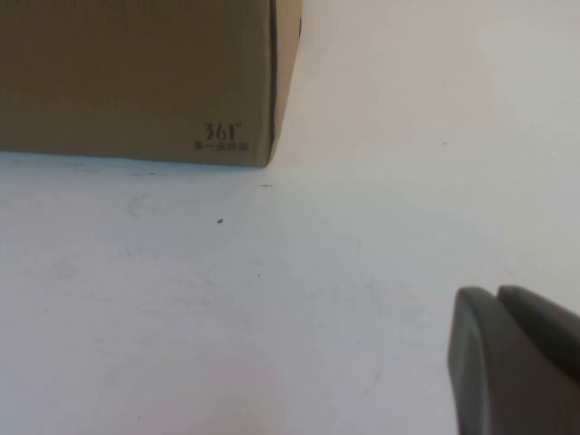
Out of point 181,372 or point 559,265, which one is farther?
point 559,265

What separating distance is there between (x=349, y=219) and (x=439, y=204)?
0.065 meters

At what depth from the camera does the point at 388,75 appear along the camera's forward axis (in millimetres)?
511

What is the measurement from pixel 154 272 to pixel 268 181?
0.361ft

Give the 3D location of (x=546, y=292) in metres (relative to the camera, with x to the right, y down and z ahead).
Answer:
(0.147, 0.038, 0.306)

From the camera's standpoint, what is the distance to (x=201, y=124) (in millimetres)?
369

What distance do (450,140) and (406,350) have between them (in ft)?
0.688

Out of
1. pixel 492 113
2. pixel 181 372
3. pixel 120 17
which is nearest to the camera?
pixel 181 372

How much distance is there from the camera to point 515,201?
14.50 inches

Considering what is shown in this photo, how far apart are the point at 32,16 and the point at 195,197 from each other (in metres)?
0.143

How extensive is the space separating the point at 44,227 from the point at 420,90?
0.332m

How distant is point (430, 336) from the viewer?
0.281 metres

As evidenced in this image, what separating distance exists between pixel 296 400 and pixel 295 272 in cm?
8.2

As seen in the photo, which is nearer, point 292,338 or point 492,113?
point 292,338

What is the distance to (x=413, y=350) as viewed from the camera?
0.274 m

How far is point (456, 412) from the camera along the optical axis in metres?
0.249

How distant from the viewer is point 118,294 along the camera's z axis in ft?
0.978

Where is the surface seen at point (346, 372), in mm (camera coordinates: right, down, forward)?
(31, 72, 263)

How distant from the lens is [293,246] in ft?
1.082

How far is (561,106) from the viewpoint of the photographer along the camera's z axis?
471mm

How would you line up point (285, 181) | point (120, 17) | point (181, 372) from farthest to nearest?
1. point (285, 181)
2. point (120, 17)
3. point (181, 372)

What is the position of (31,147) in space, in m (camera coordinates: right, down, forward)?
(-0.180, -0.055, 0.394)

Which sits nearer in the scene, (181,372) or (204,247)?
(181,372)
